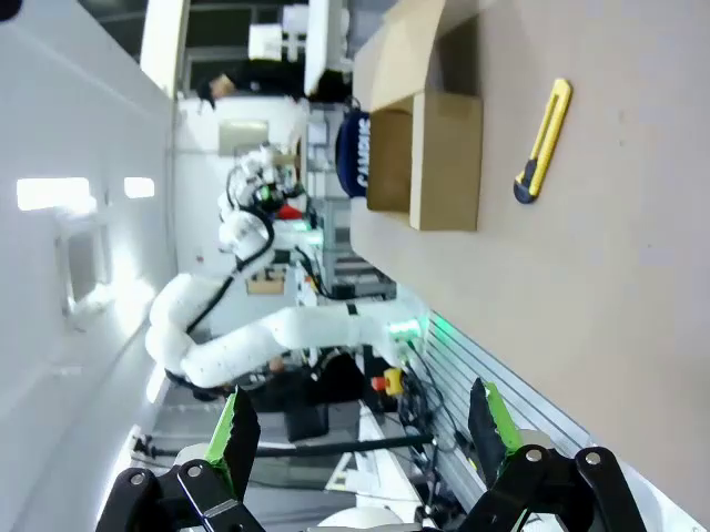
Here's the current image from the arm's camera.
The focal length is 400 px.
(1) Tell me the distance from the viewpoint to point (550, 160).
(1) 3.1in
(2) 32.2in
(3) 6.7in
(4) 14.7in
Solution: 4
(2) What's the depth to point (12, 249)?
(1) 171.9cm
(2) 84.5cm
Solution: 1
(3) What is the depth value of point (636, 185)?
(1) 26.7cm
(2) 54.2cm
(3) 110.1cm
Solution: 1
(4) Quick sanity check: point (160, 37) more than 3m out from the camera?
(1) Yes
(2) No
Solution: 1
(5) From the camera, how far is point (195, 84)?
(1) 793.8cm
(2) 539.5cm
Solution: 2
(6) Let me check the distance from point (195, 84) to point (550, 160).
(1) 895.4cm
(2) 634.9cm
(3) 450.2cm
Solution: 2
